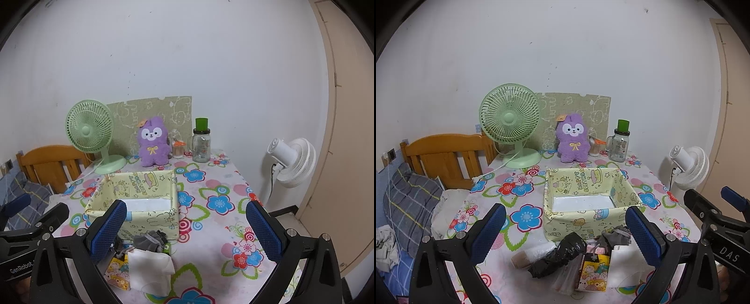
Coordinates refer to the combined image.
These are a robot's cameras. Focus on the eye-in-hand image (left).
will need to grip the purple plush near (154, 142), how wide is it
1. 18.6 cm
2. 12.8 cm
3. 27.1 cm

2.

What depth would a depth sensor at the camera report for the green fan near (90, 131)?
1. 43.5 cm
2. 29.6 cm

1.

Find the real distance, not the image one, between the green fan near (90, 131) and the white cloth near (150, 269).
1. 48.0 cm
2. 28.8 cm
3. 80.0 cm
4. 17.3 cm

1.

